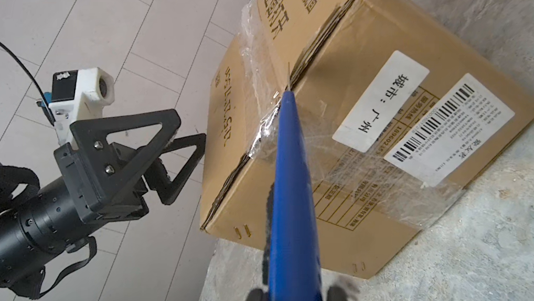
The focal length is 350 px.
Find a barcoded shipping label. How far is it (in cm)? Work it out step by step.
Pixel: (470, 113)
Endpoints: (410, 174), (491, 93)
Size in pixels = √((491 − 410)² + (174 − 93)²) = 115 px
Real size ≈ 7.8 cm
Distance = focal length × real size ÷ size in pixels = 350 × 7.8 ÷ 115 = 23.7 cm
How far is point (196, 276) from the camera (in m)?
0.761
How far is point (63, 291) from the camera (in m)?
0.648
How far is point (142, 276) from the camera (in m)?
0.713
